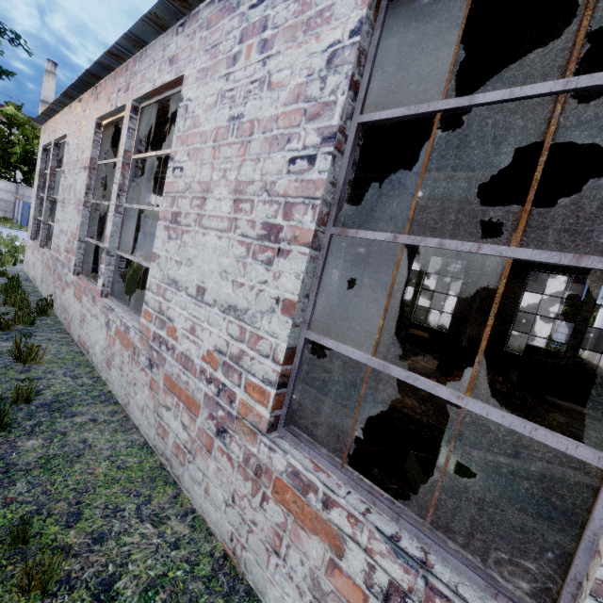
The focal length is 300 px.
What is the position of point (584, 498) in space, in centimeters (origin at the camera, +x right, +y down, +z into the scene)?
(226, 157, 240)

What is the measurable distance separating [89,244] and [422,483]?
726cm

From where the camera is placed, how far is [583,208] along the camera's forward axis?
5664 mm

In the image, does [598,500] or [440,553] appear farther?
[440,553]

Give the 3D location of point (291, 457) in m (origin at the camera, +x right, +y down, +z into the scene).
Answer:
(-0.07, 1.08, 2.09)

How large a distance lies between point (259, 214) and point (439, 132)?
348cm

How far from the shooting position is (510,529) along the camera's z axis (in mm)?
2305

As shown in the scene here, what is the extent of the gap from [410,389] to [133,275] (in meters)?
6.66

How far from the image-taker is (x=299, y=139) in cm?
225

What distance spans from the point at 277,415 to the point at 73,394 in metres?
3.44

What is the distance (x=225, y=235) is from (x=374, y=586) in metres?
2.69

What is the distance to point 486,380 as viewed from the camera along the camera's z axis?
8.21 metres

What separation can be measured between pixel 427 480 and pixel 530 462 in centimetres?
84

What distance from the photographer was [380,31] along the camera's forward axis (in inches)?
79.0

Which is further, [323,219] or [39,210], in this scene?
[39,210]

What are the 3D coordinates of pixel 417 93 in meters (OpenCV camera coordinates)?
(1.38, -2.46, 3.57)

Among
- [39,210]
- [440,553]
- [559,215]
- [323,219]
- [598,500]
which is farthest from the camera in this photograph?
[39,210]

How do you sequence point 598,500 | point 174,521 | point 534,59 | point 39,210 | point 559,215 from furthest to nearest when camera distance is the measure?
point 39,210
point 559,215
point 534,59
point 174,521
point 598,500

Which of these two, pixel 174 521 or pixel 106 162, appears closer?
pixel 174 521

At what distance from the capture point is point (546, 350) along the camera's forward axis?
32.0 ft

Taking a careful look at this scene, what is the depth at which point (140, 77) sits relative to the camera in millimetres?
4500

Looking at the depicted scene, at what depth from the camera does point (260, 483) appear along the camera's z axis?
2270mm

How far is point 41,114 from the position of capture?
9062 millimetres
